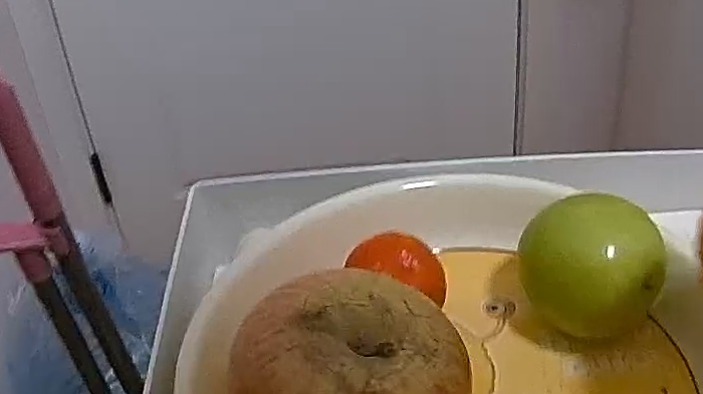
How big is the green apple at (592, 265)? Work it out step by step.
Actual size ≈ 5.2 cm
Endpoints: (592, 193), (592, 339)
Size in the image = 339 − 193 = 146 px
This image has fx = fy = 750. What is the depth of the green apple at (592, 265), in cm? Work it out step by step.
Depth = focal length × actual size ÷ size in the image = 750 × 5.2 ÷ 146 = 26.7 cm
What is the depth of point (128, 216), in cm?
139.6
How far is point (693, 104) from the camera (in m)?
0.957
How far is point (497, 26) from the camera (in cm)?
115.6
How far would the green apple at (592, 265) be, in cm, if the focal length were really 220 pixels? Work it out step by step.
Depth = focal length × actual size ÷ size in the image = 220 × 5.2 ÷ 146 = 7.8 cm
